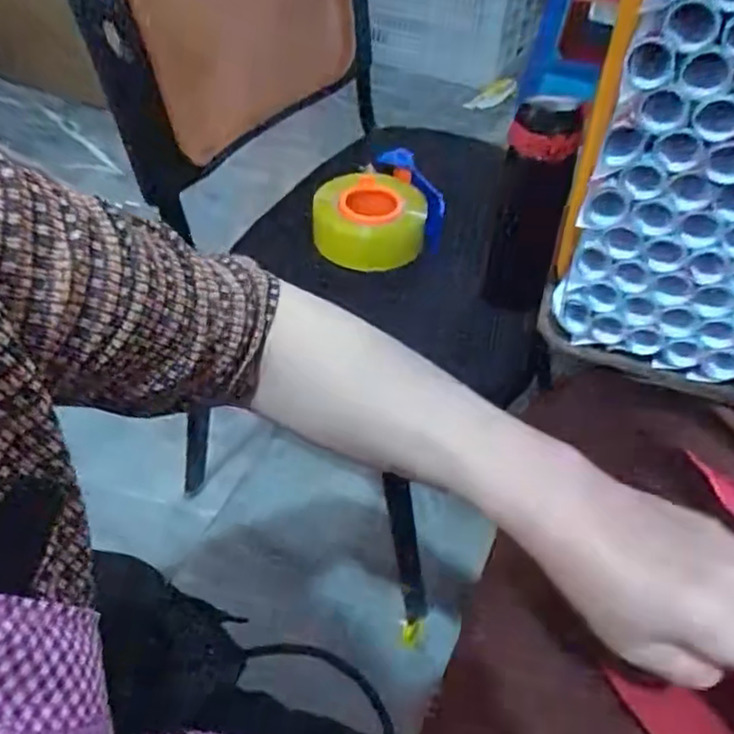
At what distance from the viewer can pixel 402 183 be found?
2.508 ft

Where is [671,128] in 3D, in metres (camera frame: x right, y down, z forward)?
(0.191, -0.150, 0.415)

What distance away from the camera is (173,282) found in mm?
300

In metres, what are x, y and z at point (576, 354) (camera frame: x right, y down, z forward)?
(0.173, -0.010, 0.547)

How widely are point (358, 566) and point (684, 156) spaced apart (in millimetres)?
711

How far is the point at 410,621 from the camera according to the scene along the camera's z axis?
90.4 centimetres

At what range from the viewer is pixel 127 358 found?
28.6cm

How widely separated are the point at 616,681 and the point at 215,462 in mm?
825

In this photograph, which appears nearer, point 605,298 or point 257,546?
point 605,298

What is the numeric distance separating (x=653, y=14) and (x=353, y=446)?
299 mm

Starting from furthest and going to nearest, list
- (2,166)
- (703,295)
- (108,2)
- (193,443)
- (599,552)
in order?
1. (193,443)
2. (108,2)
3. (703,295)
4. (599,552)
5. (2,166)

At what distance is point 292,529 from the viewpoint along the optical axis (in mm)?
994

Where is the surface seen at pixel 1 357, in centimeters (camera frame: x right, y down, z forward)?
(-11.9, -0.3, 21.3)

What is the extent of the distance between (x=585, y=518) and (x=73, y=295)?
0.784 feet

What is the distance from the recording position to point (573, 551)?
0.992 feet

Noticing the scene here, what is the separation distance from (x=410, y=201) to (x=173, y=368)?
50.4 cm

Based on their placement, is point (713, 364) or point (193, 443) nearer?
point (713, 364)

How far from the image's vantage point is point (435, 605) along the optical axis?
90.2 cm

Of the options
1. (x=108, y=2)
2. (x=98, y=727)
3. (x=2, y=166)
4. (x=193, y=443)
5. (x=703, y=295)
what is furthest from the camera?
(x=193, y=443)

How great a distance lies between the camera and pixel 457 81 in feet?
7.08

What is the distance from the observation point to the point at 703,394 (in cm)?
52.2

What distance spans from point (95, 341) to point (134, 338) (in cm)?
1.8
